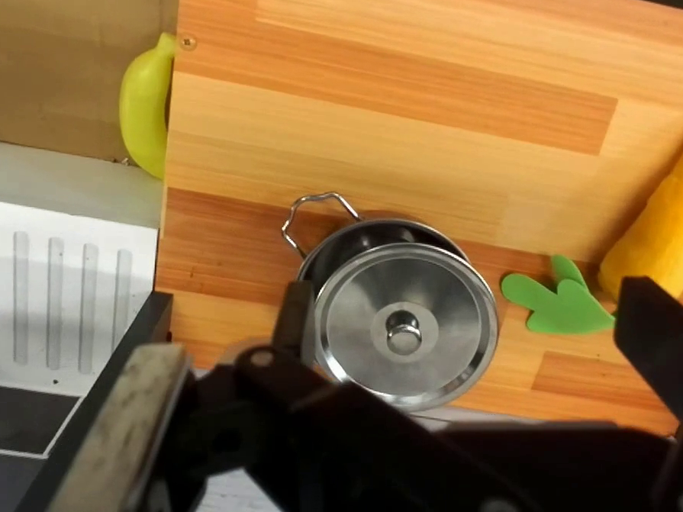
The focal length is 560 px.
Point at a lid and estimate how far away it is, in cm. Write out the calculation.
Pixel: (405, 304)
Edges: (325, 283), (489, 360)
Size in the image = sqrt((489 - 325)^2 + (360 - 283)^2) = 181 px
Real size ≈ 9.5 cm
Distance = focal length * real size / size in the image = 560 * 9.5 / 181 = 29.4 cm
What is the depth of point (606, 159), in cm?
29.3
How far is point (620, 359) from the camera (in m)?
0.339
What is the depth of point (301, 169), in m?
0.290
